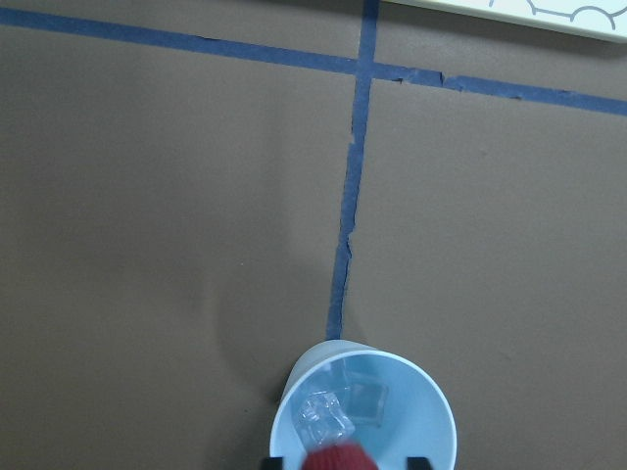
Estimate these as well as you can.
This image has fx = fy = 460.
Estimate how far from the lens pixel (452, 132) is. 279 millimeters
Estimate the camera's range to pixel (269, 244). 267 millimeters
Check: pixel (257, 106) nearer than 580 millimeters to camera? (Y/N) Y
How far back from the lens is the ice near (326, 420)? 249 millimeters
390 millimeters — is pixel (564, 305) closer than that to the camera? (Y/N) Y
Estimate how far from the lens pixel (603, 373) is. 282 millimeters
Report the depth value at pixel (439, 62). 281 millimeters
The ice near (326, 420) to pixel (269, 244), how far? 103 millimeters
